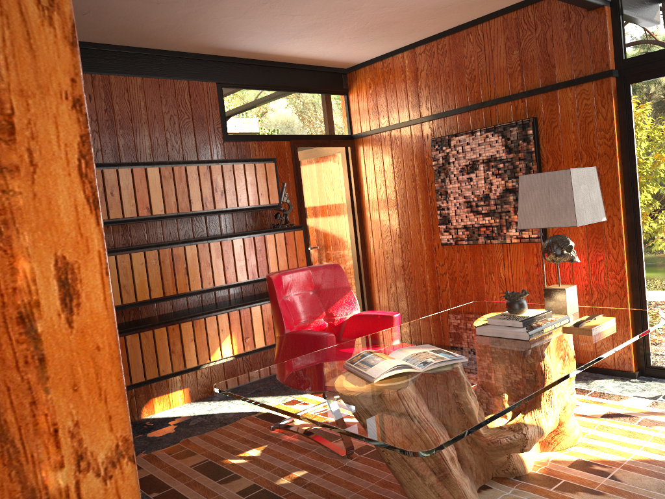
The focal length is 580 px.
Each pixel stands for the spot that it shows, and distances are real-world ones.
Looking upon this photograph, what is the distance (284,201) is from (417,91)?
1.43 metres

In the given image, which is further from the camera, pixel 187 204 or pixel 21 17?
pixel 187 204

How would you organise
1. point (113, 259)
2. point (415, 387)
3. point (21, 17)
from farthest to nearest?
point (113, 259), point (415, 387), point (21, 17)

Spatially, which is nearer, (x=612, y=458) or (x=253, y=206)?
(x=612, y=458)

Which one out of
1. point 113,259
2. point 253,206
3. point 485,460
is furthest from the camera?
point 253,206

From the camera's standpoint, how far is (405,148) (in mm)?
4937

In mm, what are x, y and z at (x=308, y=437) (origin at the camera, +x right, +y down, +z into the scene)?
(-132, 1050, 3217)

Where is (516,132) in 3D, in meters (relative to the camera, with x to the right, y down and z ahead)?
(1.30, -0.82, 4.07)

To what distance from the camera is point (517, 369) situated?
2.14m

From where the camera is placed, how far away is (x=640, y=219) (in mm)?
3657

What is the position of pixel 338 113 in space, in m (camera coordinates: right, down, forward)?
(0.06, -1.26, 5.31)

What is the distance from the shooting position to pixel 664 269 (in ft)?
11.8

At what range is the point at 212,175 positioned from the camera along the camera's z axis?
4.06 meters

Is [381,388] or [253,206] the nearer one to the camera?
[381,388]

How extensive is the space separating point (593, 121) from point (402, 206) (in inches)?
69.5

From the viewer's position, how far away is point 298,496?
8.74ft

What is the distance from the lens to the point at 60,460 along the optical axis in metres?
0.46

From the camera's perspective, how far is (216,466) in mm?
3082

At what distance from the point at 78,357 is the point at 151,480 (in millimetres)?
2868

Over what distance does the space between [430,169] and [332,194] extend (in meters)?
1.16

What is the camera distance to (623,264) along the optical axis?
12.1 ft

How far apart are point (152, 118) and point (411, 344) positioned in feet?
8.47

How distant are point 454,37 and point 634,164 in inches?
65.1
